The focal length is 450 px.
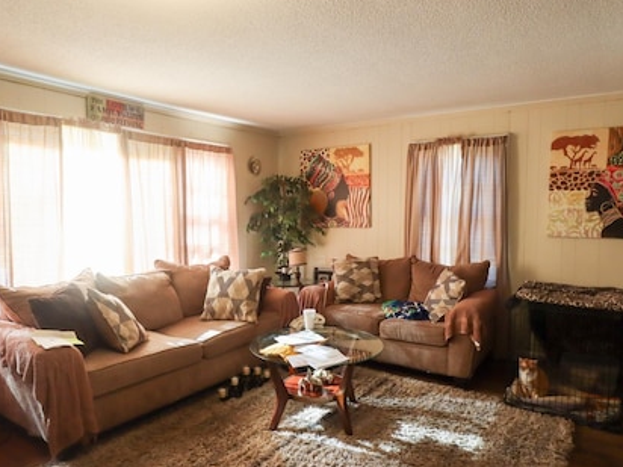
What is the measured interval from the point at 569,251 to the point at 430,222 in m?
1.24

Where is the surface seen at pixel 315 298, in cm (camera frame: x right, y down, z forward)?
(3, 61, 425)

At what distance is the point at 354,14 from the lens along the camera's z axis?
2221 mm

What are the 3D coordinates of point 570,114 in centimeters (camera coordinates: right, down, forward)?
(222, -102, 390)

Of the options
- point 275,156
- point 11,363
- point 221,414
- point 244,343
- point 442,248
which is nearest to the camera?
point 11,363

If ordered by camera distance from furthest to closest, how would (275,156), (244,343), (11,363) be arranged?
(275,156), (244,343), (11,363)

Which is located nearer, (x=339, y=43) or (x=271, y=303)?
(x=339, y=43)

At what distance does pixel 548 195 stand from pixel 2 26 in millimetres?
4113

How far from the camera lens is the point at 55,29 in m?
2.37

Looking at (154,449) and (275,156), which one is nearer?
(154,449)

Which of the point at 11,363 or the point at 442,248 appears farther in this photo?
the point at 442,248

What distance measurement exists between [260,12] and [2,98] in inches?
82.4

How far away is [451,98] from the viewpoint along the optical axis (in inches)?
155

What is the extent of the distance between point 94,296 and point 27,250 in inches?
28.6

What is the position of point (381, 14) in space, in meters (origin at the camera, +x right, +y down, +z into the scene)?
(0.34, -1.07, 2.23)

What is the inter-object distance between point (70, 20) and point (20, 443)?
242 cm

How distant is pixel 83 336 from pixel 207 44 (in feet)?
6.48

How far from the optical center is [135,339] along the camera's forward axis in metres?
3.00

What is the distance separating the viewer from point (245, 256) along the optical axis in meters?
5.22

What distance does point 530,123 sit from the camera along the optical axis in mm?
4080

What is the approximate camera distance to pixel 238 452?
8.22 feet

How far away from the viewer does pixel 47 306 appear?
2.77 m

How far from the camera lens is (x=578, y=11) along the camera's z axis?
217 cm
